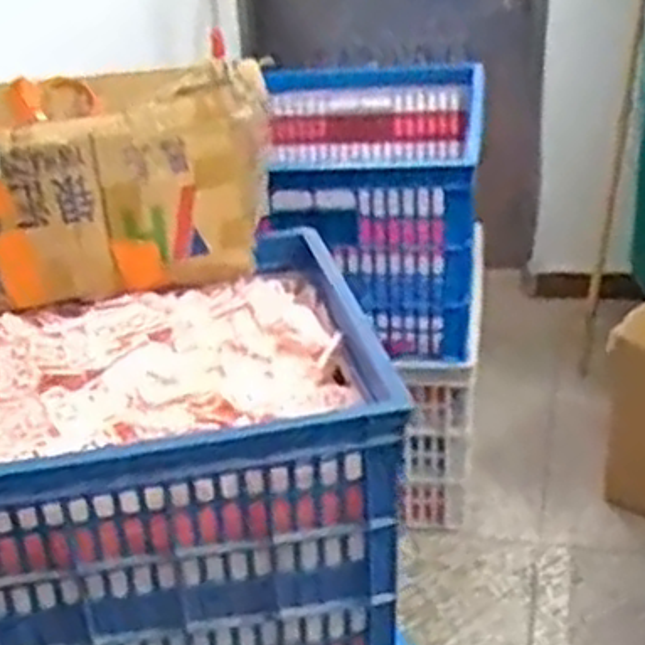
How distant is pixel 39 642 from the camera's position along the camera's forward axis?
121.5 cm

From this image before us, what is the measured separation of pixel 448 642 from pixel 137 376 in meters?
0.93

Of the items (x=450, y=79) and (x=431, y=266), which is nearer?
(x=431, y=266)

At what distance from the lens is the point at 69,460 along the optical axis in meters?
1.11

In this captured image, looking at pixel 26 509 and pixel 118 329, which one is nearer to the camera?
pixel 26 509

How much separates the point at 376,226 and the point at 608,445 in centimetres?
77.8

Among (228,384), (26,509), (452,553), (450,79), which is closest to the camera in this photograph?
(26,509)

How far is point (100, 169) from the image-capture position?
1379 mm

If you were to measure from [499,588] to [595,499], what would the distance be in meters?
0.45

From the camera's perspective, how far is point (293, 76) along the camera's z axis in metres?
2.91

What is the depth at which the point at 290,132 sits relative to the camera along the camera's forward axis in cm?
262.6

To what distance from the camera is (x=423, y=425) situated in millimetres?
2114

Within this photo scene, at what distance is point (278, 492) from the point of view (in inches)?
46.39

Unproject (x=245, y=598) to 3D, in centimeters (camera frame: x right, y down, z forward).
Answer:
(-9.3, 33.3, 124.2)

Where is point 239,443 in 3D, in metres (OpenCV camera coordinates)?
(-0.091, 0.133, 1.145)

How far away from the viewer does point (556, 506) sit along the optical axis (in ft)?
7.49

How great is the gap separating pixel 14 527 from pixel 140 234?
0.46 metres

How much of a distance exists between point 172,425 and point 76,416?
0.12 metres

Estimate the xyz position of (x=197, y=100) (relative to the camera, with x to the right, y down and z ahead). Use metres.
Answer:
(-0.167, -0.294, 1.427)

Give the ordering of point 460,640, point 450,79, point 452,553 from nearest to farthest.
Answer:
point 460,640, point 452,553, point 450,79

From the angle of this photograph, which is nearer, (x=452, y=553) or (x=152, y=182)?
(x=152, y=182)

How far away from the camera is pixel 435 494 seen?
7.264 feet

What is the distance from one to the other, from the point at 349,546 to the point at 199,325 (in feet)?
1.21
